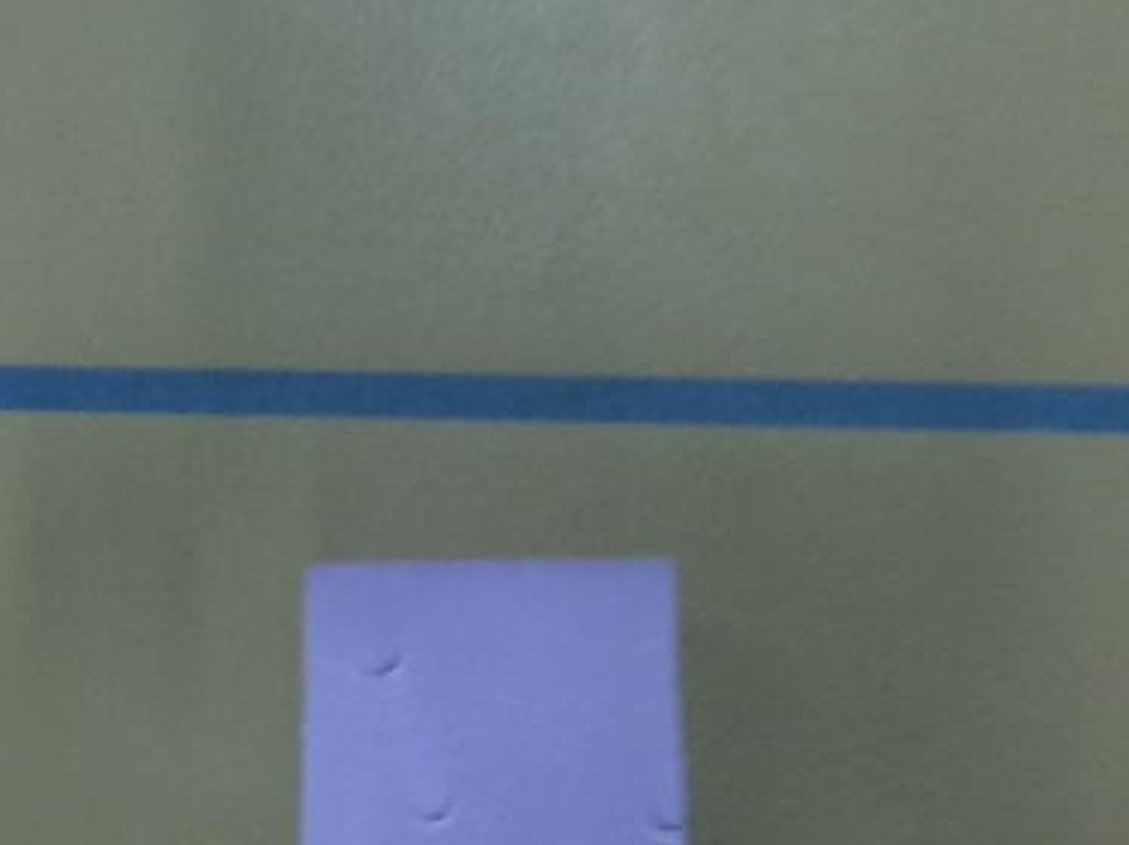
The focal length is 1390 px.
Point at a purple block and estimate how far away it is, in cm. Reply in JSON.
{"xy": [493, 743], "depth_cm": 22.6}
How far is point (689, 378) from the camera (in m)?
0.296
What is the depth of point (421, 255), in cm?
30.5
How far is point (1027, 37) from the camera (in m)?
0.305
